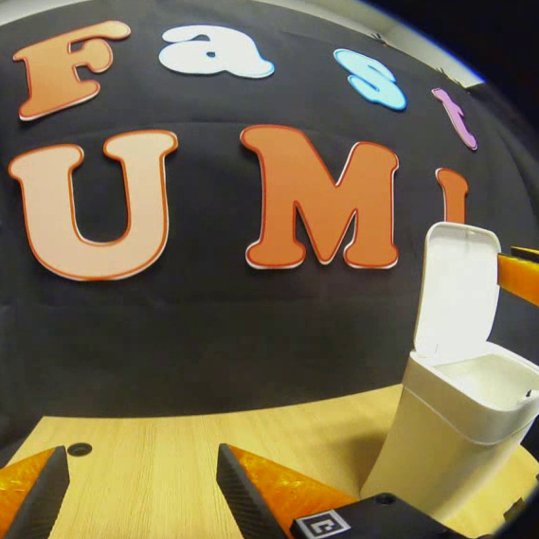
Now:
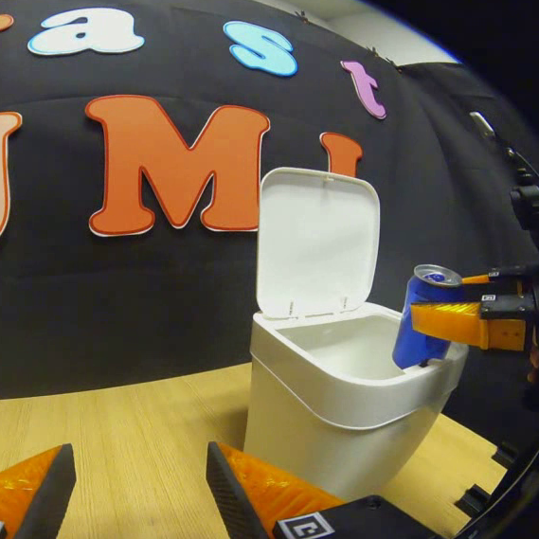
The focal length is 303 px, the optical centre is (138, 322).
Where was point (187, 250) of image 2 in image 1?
[328, 285]
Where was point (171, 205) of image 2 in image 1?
[320, 240]
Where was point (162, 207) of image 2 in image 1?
[312, 242]
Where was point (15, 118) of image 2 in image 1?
[170, 138]
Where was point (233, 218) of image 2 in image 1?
[371, 255]
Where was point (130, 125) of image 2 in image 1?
[283, 157]
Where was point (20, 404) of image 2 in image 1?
[145, 424]
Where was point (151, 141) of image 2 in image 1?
[303, 175]
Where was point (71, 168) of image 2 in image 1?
[229, 196]
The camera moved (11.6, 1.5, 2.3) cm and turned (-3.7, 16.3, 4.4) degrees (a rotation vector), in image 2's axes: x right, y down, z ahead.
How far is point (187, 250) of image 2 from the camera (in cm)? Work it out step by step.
In image 1: (328, 285)
Lens distortion: too large to triangulate
Estimated depth ≈ 56.1 cm
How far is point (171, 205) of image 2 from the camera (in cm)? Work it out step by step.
In image 1: (320, 240)
Lens distortion: too large to triangulate
Estimated depth ≈ 51.0 cm
